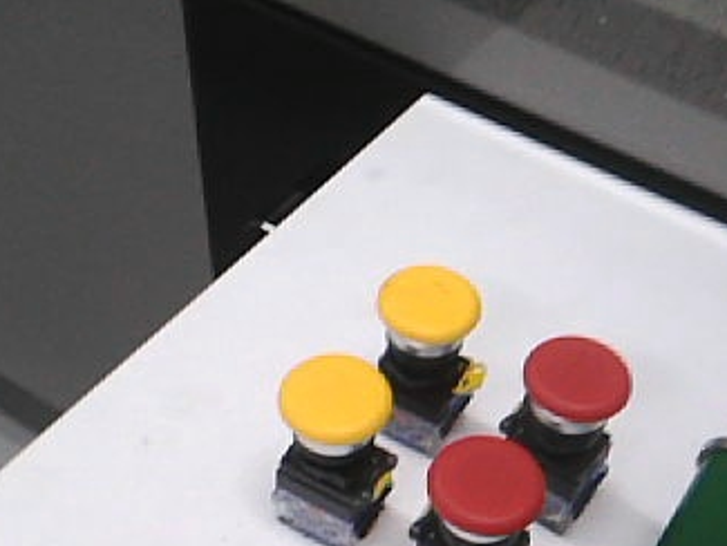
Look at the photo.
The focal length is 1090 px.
the yellow button at (430, 307) span across:
3.6 cm
